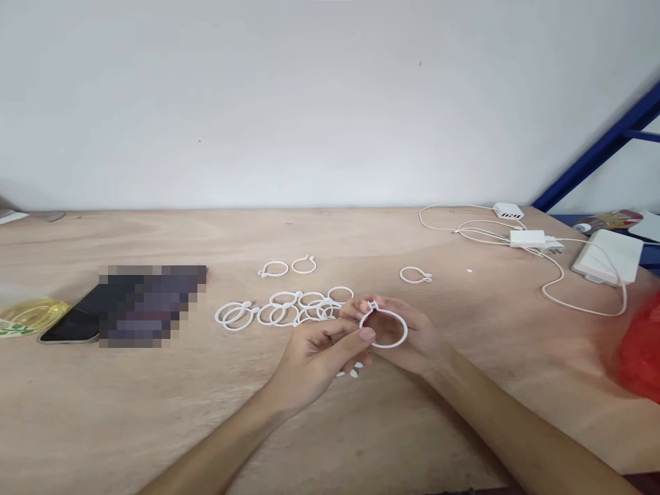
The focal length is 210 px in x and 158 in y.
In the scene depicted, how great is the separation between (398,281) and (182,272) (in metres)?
0.377

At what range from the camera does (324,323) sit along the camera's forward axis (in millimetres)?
210

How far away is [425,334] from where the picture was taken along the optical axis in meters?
0.208

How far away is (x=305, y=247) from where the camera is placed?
46.1 cm

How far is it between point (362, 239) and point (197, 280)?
346mm

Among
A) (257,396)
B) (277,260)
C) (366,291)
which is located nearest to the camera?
(257,396)

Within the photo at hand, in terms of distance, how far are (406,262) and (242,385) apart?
357mm

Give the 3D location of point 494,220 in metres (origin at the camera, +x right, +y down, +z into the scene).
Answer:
(0.438, -0.095, 0.561)

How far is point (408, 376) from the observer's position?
0.857 ft

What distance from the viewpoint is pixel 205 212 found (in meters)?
0.579

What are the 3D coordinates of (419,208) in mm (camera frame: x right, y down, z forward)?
(254, -148, 601)

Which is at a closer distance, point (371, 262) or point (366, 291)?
point (366, 291)

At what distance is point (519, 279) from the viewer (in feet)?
1.303

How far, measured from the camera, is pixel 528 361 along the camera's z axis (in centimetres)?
28.3

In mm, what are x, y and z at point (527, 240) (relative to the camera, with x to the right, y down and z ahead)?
(430, -19, 459)

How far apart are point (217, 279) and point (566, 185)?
3.028 feet

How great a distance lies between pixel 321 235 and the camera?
49.8cm

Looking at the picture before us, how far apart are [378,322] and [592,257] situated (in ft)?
1.637

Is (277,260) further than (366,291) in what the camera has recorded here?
Yes

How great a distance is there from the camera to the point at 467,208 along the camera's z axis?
613 millimetres

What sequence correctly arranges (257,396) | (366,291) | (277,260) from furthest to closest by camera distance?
1. (277,260)
2. (366,291)
3. (257,396)

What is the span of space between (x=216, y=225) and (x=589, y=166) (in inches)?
37.86
